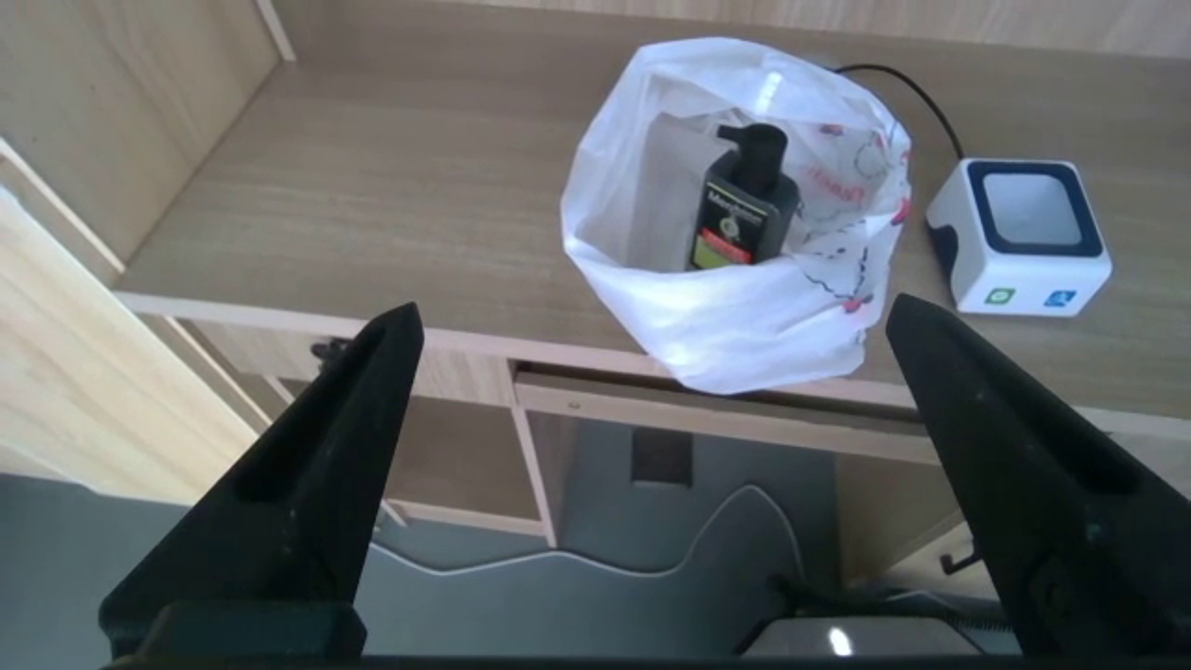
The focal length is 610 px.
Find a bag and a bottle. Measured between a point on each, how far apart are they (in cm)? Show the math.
Bag: at (747, 326), depth ≈ 40.0 cm
Bottle: at (750, 203), depth ≈ 42.2 cm
Difference in the image plane ≈ 8.6 cm
Depth difference = 42.2 - 40.0 = 2.2 cm
Total distance = √(difference in the image plane² + depth difference²) = √(8.6² + 2.2²) = 8.9 cm
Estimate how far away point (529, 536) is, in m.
1.097
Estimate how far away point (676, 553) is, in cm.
107.2
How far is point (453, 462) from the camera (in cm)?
102.0
